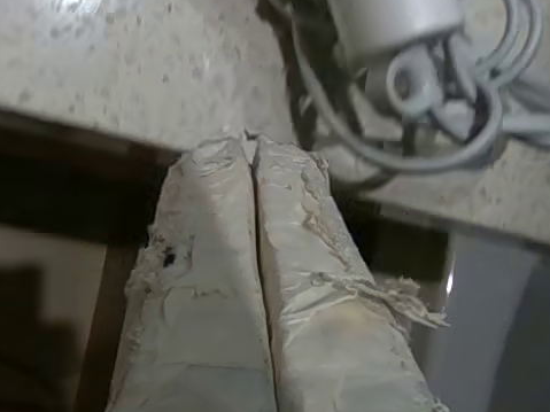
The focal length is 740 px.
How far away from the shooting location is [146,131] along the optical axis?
0.20 m

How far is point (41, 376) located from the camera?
70.7 centimetres

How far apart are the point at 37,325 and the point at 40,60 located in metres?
0.57

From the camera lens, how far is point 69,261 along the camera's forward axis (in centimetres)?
72.5

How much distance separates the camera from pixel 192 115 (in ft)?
0.69

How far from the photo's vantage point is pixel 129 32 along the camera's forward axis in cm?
20.2

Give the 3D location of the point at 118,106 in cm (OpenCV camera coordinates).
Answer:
(-4.3, -2.8, 20.0)

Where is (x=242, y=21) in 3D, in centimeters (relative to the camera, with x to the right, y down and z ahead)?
(-1.0, -5.5, 22.0)

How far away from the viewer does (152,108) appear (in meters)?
0.20

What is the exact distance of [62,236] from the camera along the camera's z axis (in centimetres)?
72.5

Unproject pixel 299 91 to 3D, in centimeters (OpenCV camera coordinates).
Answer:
(0.7, -3.6, 23.4)

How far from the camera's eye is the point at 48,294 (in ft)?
2.33

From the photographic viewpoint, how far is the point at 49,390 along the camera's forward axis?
709 mm
